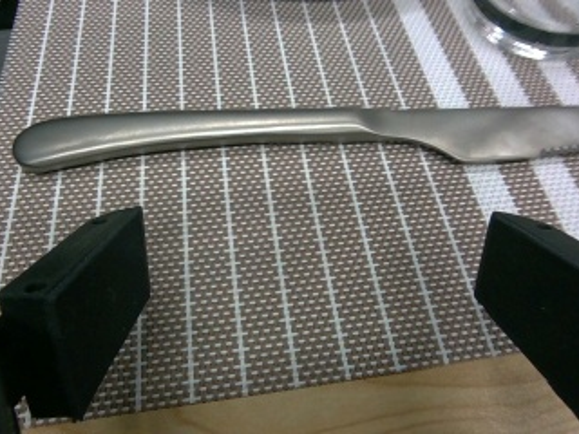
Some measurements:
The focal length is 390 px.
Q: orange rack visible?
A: No.
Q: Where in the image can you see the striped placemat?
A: 283,272
